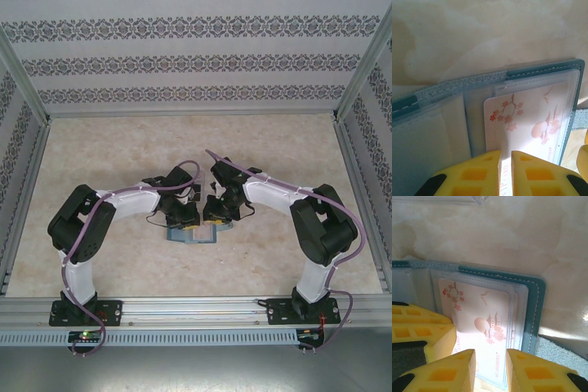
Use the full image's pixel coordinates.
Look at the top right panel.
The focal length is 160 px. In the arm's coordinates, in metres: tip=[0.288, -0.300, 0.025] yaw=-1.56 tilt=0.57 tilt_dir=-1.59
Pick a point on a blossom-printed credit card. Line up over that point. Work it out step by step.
Blossom-printed credit card: pixel (528, 118)
Where the gripper would land: (504, 155)
Error right in the image ~ 0.016 m
Error up in the image ~ 0.021 m
Image right, in the arm's axes = (cos(yaw), sin(yaw)) = (cos(-1.56), sin(-1.56)) = (0.011, -1.000)
Image up, in the arm's axes = (-sin(yaw), cos(yaw)) = (1.000, 0.011)
Move = error right * image right + error up * image up = 0.016 * (0.011, -1.000) + 0.021 * (1.000, 0.011) = (0.021, -0.016) m
Goal = tip + move = (0.288, -0.300) + (0.021, -0.016) = (0.309, -0.316) m
Length of the move = sqrt(0.021**2 + (-0.016)**2) = 0.026 m
Lined up before the move (within 0.02 m)? 0.026 >= 0.02, so no
